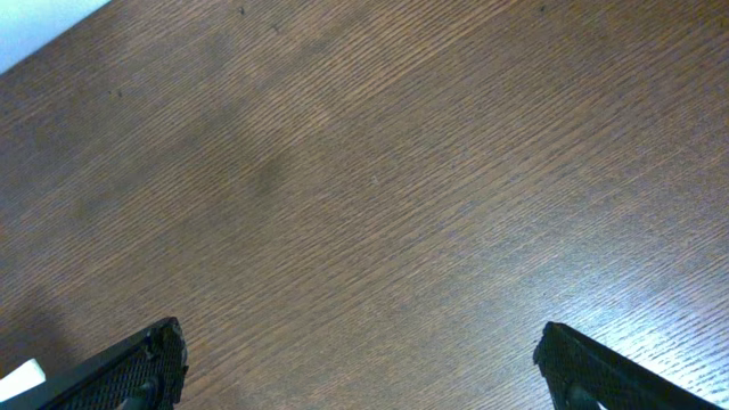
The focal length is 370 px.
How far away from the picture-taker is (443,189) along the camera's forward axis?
22.2 cm

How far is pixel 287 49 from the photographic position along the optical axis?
0.761 ft

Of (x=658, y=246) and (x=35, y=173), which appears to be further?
(x=35, y=173)

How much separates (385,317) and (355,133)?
11.3 centimetres

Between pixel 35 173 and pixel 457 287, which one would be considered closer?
pixel 457 287

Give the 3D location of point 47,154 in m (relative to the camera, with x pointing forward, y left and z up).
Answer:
(0.242, 0.207, 0.033)

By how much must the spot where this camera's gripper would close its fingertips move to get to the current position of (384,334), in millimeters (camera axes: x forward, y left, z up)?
(127, -14, -44)

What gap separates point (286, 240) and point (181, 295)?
0.076m

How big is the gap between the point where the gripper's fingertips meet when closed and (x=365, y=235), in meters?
0.131

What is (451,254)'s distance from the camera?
0.221 m

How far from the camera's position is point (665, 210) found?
212 mm

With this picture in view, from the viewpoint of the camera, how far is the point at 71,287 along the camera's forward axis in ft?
0.778

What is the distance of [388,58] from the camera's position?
0.227m

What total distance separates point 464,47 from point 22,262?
315mm

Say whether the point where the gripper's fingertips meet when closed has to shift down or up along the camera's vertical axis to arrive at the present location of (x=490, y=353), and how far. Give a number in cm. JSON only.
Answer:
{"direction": "down", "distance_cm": 5.4}

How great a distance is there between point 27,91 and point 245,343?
22.1 cm

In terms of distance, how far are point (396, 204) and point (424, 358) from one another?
0.093 metres

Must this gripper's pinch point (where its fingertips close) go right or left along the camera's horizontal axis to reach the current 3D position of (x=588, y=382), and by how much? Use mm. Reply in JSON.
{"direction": "right", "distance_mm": 47}

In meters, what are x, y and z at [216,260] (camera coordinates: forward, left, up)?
(0.231, 0.090, -0.035)

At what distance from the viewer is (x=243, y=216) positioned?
0.757 feet

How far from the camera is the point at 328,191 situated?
0.745 ft

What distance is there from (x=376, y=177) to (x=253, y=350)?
0.131 m

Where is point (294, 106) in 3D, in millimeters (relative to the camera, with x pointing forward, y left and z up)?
(231, 42, 61)

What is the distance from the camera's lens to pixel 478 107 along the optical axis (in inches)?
8.74
